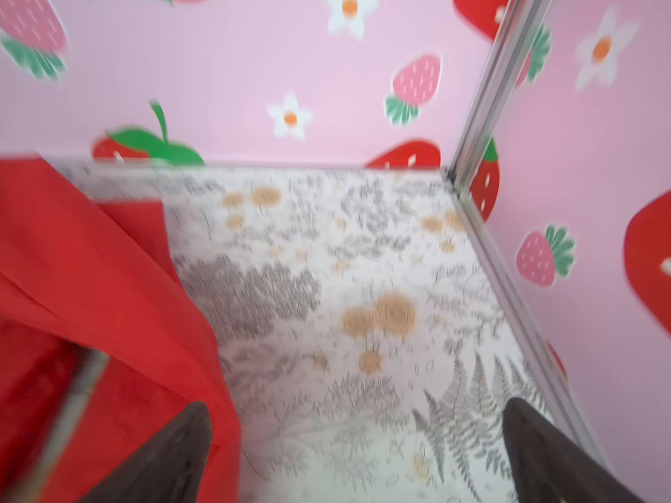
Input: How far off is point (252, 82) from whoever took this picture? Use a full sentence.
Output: The distance between the lens and point (252, 82) is 405 millimeters.
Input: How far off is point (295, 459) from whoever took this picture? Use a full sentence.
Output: The distance between the lens and point (295, 459) is 233 millimeters.
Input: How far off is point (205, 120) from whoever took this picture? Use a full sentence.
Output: The distance between the lens and point (205, 120) is 440 millimeters.
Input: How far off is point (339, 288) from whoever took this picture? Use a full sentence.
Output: The distance between the lens and point (339, 288) is 330 millimeters.
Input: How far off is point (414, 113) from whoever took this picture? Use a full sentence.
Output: The distance between the lens and point (414, 113) is 431 millimeters.
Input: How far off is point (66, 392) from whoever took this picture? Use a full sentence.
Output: The distance between the lens and point (66, 392) is 249 millimeters.
